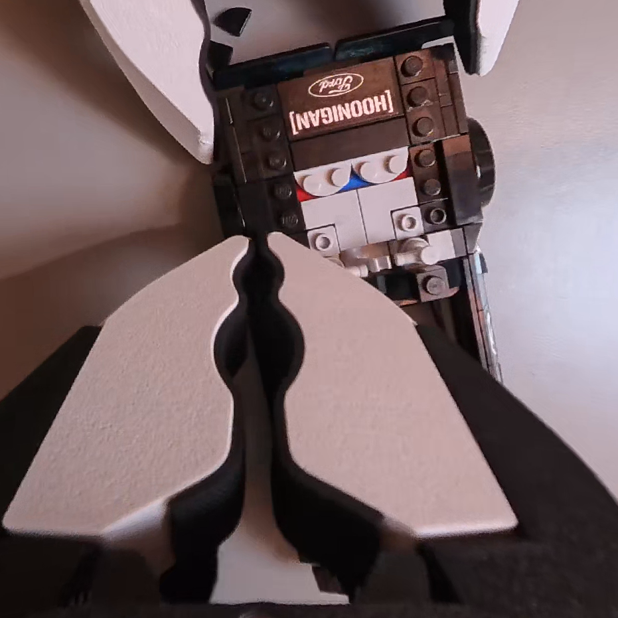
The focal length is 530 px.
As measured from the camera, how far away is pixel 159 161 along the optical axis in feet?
0.534

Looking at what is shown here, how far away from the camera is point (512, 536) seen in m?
0.068

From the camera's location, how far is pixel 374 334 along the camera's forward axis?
96mm

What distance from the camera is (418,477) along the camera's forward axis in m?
0.073

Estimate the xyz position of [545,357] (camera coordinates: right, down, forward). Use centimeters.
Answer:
(7.9, 1.5, 19.1)

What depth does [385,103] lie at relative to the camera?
0.470 ft

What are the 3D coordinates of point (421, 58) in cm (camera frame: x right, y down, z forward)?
(2.9, -6.8, 14.2)

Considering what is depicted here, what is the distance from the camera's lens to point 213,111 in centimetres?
13.3

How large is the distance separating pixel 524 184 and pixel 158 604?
0.542 ft

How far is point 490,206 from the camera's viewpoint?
0.179 metres

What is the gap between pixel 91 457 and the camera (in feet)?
0.234

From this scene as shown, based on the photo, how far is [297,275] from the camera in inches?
4.35

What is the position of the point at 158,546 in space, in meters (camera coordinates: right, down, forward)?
(-0.019, 0.029, 0.068)
